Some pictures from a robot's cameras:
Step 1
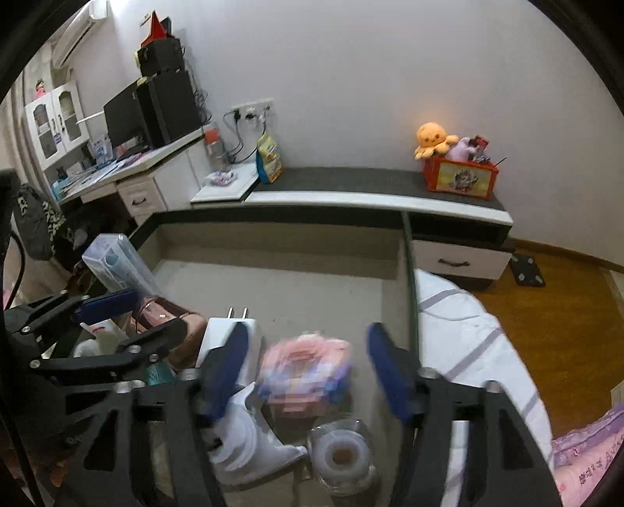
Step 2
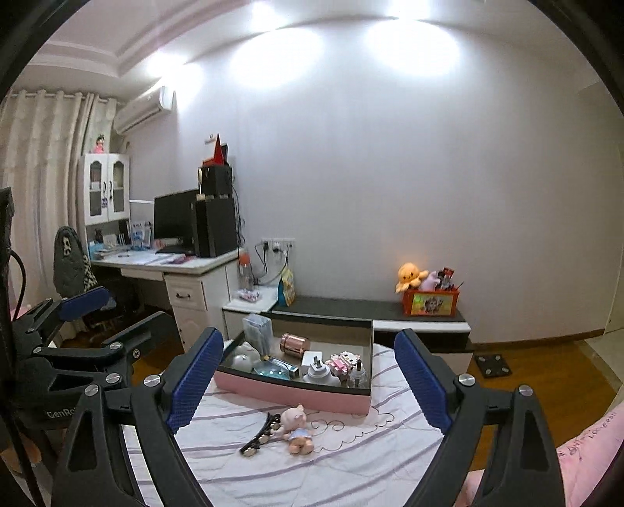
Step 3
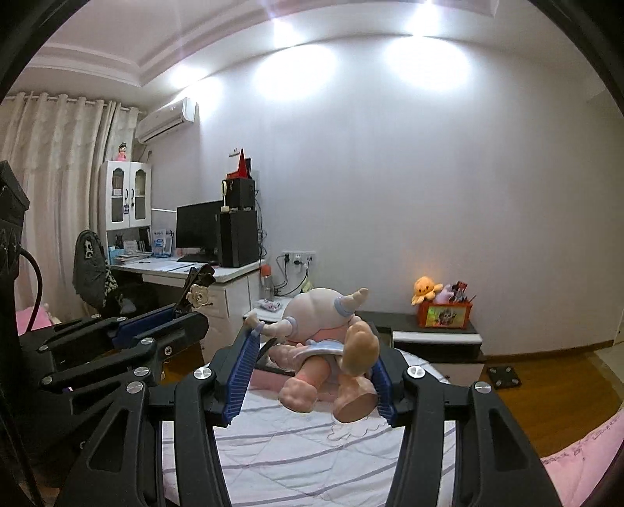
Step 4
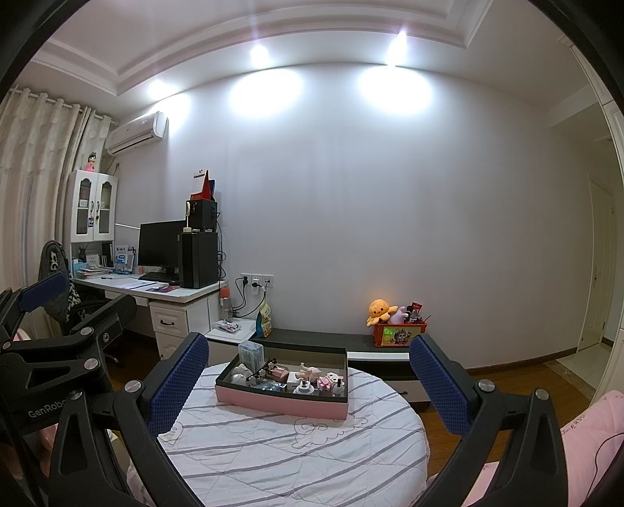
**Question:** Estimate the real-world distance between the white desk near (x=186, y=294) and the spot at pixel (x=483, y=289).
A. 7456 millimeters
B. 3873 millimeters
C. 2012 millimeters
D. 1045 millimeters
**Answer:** C

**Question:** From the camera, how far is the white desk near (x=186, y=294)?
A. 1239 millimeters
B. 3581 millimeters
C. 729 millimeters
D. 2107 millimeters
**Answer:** A

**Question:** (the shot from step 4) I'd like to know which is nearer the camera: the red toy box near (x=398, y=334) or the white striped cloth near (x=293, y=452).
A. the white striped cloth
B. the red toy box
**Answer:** A

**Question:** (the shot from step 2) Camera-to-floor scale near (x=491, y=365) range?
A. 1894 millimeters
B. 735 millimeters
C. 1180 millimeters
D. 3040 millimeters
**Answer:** C

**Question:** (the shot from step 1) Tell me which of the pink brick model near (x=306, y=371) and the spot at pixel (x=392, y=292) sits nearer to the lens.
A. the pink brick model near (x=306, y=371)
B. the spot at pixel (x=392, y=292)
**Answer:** A

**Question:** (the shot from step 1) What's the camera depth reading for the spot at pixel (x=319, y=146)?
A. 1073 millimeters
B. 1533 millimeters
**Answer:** A

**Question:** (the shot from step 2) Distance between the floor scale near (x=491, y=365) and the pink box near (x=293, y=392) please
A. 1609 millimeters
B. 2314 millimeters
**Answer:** A

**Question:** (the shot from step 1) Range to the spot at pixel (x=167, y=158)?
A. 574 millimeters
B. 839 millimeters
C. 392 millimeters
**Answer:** B

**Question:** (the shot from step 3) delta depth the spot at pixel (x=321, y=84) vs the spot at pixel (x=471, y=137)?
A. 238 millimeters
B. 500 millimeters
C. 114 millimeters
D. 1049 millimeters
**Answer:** A

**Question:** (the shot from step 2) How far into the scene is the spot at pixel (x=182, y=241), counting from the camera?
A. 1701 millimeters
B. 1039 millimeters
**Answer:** A

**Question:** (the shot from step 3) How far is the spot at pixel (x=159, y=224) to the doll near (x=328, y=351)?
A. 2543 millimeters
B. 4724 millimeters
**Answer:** A

